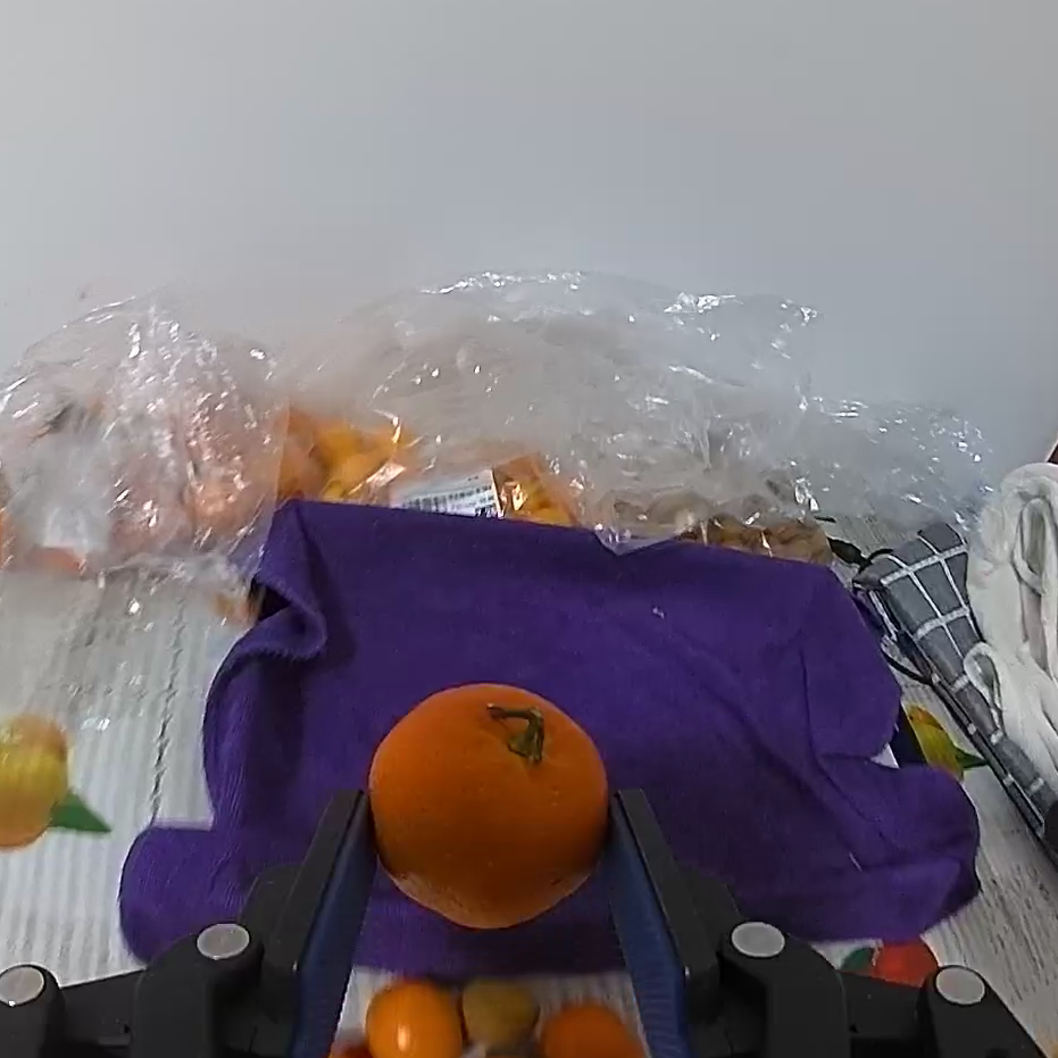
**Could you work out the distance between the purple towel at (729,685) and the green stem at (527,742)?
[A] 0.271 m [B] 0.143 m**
A

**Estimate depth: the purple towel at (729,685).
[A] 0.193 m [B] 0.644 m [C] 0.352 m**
C

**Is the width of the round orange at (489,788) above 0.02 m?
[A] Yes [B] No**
A

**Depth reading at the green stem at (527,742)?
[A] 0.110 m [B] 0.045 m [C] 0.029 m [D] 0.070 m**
A

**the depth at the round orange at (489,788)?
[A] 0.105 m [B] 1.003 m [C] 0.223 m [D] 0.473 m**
A

